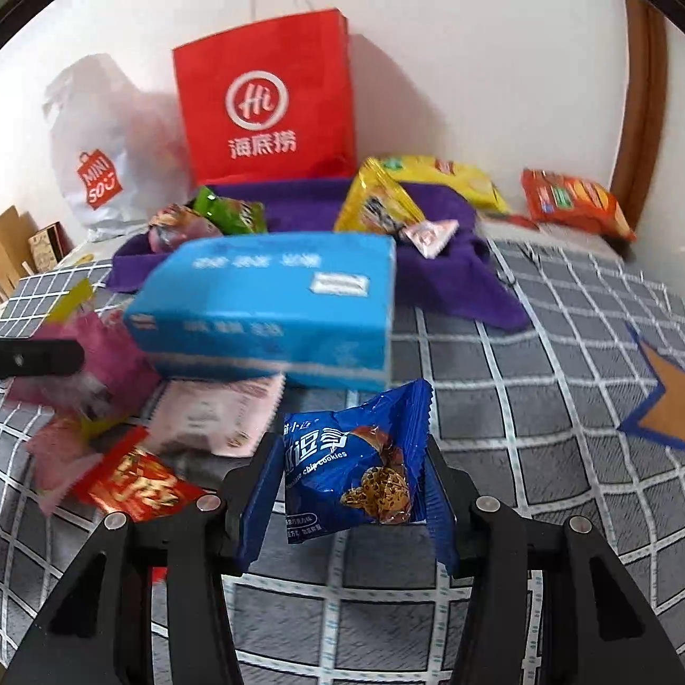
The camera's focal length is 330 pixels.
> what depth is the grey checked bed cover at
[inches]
6.4
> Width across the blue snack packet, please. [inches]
1.9
